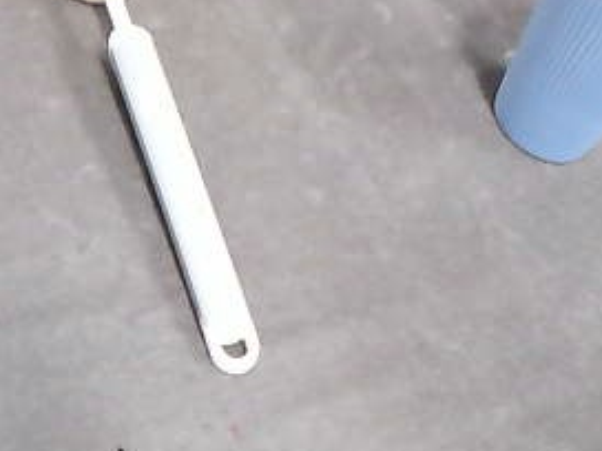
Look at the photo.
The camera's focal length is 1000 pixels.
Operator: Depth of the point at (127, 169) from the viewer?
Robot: 43.3 cm
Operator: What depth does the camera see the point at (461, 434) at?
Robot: 40.0 cm
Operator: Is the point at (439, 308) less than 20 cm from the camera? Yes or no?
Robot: no
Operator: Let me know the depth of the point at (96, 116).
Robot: 44.5 cm
